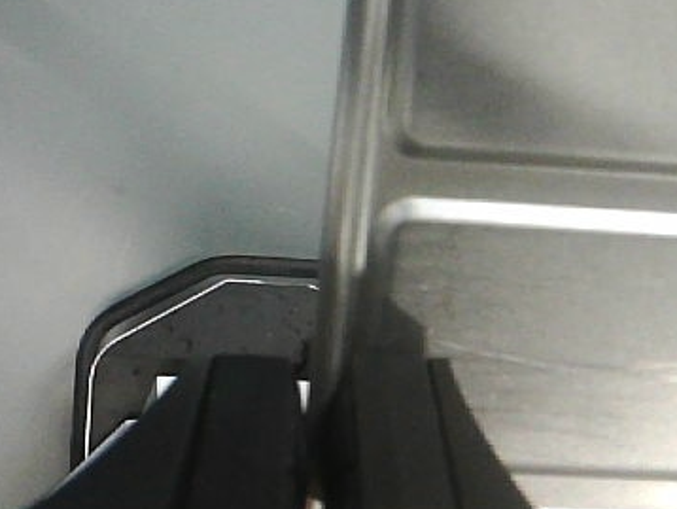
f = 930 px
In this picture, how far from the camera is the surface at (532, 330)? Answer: It's roughly 5 inches from the lens.
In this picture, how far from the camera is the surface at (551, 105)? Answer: It's roughly 5 inches from the lens.
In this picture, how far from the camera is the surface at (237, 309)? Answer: It's roughly 34 inches from the lens.
